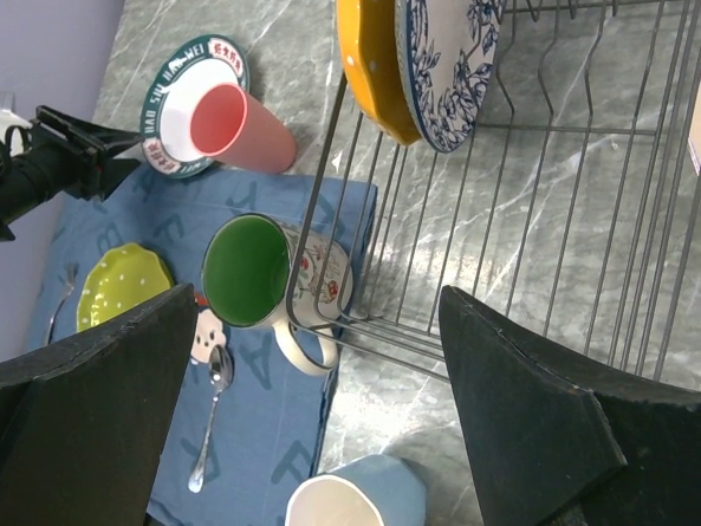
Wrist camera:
Input: Would a person carrying the dish rack at (560, 213) over to the blue-patterned plate at (449, 0) have to move it toward the right or the left side of the photo?
A) right
B) left
Output: B)
Input: To bring the blue-patterned plate at (449, 0) over to the dish rack at (560, 213), does the robot need to move it down or up in the image?
A) down
B) up
Output: A)
